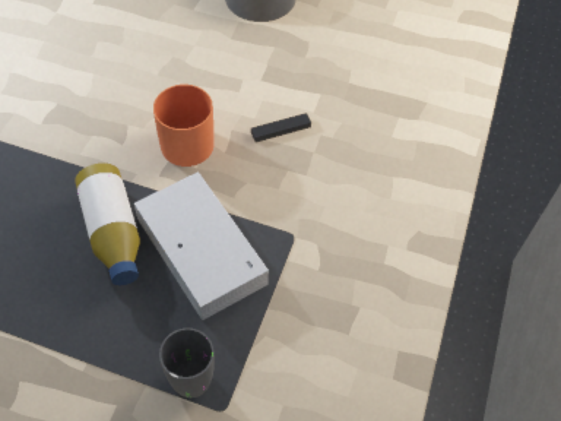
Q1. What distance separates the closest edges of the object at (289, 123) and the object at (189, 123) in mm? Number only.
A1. 49

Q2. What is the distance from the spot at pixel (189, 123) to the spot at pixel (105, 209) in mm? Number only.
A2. 193

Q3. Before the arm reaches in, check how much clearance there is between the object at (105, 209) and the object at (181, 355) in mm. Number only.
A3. 103

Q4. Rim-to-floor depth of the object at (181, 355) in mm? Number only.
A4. 69

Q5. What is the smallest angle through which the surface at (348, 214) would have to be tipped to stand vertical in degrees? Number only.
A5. 90

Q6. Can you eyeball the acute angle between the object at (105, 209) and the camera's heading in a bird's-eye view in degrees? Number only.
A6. 23

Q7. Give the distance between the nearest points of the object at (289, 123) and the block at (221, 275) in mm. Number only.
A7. 98

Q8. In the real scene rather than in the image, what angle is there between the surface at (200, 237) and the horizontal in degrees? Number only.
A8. 0

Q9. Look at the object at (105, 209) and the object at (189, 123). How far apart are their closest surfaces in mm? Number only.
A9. 63

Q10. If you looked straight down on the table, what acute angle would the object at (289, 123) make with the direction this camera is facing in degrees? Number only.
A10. 66

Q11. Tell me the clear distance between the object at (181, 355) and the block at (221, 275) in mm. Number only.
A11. 45

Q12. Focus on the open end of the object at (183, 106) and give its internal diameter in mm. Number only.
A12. 68

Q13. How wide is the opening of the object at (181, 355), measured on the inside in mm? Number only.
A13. 49

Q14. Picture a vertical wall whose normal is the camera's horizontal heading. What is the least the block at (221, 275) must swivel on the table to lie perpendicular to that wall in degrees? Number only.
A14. 36

